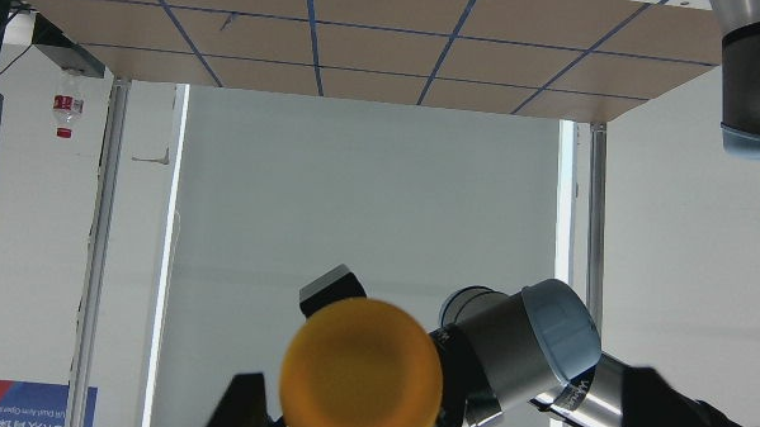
wrist view, how much up or down to line the jaws with the cap @ <362, 374>? Measure in cm.
Answer:
1 cm up
Q: lateral offset of the cap @ <362, 374> from the end effector's fingertips. Measure in cm.
Answer:
2 cm to the left
